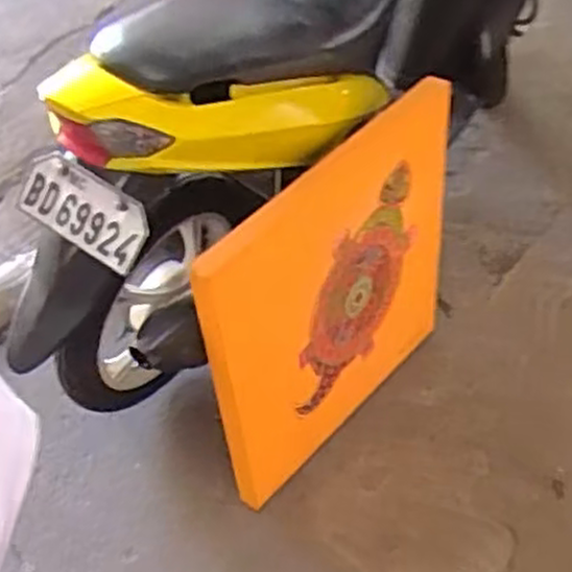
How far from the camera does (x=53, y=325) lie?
48.32 inches

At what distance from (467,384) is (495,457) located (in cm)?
17.1

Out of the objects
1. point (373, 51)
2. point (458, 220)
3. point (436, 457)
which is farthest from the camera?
point (458, 220)

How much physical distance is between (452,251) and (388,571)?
84.4 centimetres

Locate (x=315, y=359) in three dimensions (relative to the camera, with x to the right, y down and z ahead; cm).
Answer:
(5.4, 13.7, 148.6)

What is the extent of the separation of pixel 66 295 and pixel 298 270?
1.238 ft

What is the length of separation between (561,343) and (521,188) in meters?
0.51

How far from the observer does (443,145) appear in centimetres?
150.8

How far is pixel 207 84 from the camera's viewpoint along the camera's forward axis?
1.12m

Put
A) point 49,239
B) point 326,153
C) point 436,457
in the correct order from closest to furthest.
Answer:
point 49,239
point 326,153
point 436,457

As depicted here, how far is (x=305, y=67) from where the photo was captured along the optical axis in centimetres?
128.1

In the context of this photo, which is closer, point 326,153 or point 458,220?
point 326,153

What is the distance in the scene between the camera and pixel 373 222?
56.28 inches

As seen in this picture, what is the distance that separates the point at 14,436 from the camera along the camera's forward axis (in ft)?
1.43

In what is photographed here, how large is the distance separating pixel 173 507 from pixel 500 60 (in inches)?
50.46

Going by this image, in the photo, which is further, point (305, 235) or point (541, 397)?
point (541, 397)

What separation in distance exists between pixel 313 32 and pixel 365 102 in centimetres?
17.7

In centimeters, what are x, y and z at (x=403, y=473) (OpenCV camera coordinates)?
(23.7, 38.1, 162.9)

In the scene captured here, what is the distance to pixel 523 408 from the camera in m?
1.75

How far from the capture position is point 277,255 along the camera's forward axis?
1.29m

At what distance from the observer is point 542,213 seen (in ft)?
7.01

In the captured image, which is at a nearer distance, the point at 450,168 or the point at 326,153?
the point at 326,153

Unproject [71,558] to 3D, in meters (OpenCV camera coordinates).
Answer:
(-0.402, 0.512, 1.452)
